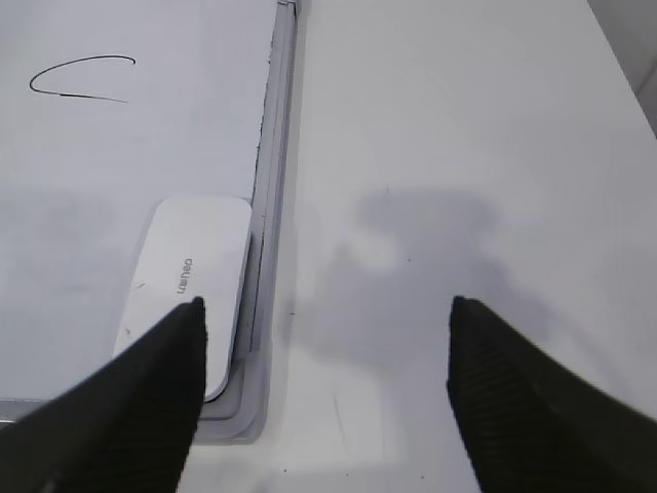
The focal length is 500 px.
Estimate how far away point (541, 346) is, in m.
0.323
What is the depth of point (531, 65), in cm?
47.7
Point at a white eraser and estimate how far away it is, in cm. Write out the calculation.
Location: (195, 249)
Edges: (132, 284), (238, 302)
Apparent size = √((238 - 132)² + (302 - 284)²) = 108 px
Real size ≈ 6.2 cm
Depth = focal length · real size / apparent size = 500 · 6.2 / 108 = 28.7 cm
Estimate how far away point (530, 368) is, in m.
0.087
